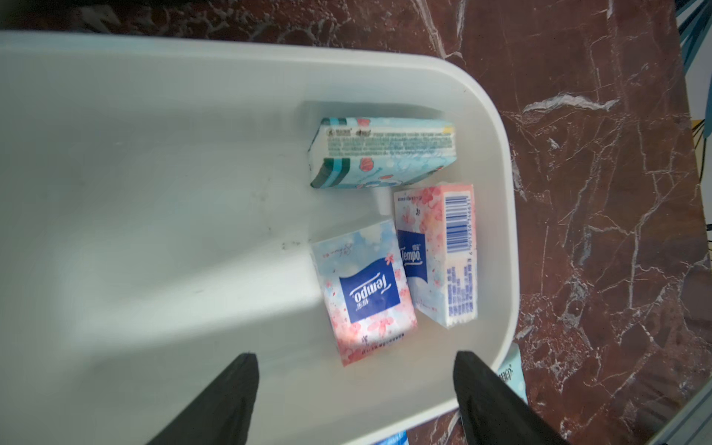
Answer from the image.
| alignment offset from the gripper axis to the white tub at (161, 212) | Left 109 mm / up 29 mm |
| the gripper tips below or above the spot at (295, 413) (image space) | Above |
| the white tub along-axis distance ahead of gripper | 65 mm |
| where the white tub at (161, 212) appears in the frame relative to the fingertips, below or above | Above |
